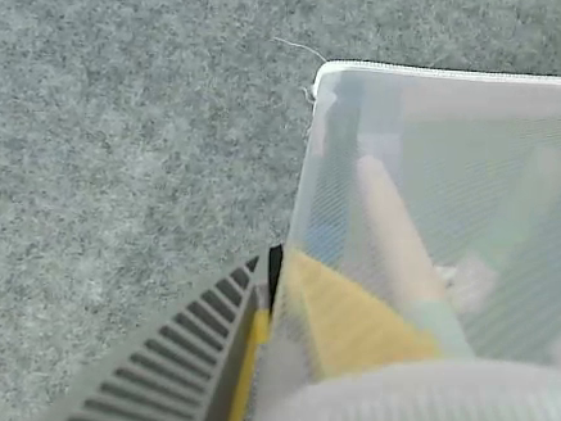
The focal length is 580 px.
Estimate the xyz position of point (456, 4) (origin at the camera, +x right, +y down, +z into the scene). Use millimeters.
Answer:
(77, -90, 249)

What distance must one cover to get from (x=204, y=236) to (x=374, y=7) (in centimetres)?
12.5

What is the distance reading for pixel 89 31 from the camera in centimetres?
24.5

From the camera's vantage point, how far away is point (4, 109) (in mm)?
249

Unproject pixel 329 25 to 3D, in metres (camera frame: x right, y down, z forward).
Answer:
(0.021, -0.080, 0.248)

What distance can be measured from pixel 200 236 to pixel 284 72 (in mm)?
81

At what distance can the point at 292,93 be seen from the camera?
25.3 centimetres

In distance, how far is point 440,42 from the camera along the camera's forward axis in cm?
25.2

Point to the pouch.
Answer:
(488, 220)

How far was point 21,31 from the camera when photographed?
244 mm

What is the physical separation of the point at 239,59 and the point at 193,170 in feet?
0.17

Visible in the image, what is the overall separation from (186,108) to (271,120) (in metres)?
0.04

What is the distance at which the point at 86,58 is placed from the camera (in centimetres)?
24.7

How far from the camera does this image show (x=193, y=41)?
0.811 feet

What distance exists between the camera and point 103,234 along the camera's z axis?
0.26 meters
